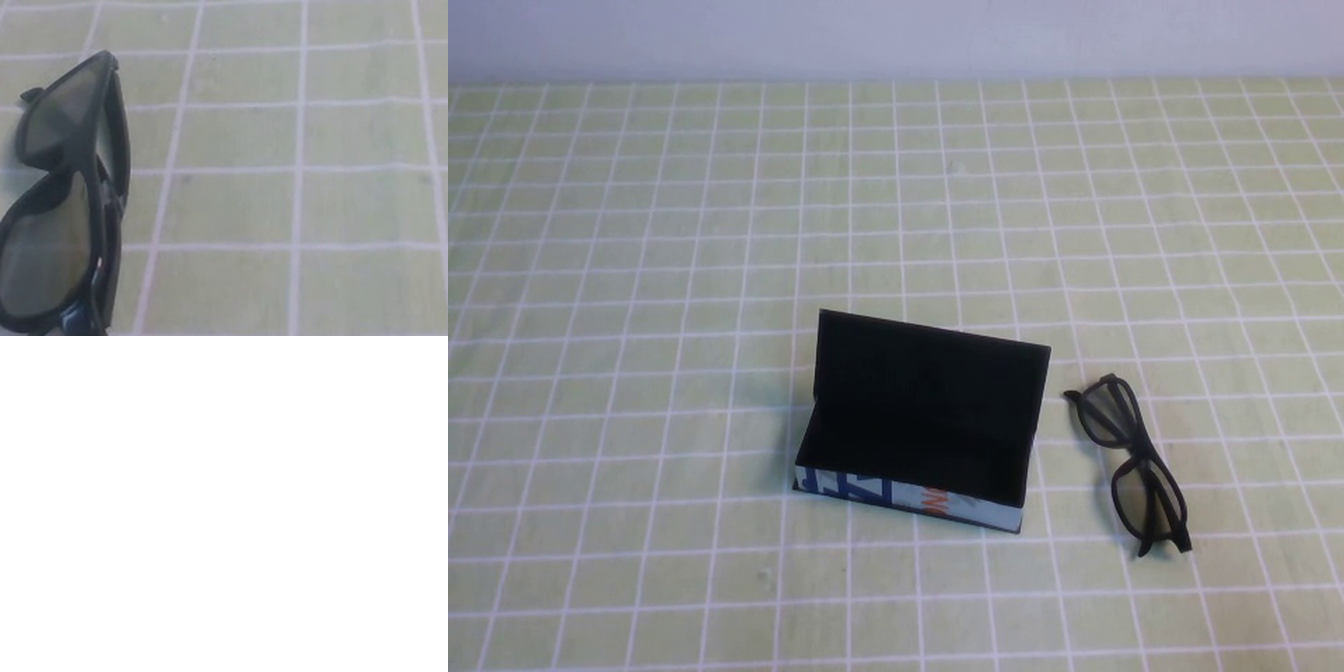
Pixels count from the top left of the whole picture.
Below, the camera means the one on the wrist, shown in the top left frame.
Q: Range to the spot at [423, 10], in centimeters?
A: 42 centimeters
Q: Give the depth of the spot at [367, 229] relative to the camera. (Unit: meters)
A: 0.32 meters
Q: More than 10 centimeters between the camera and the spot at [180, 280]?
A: yes
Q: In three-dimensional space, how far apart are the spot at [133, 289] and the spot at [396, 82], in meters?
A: 0.14 meters
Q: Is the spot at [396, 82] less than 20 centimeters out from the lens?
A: no
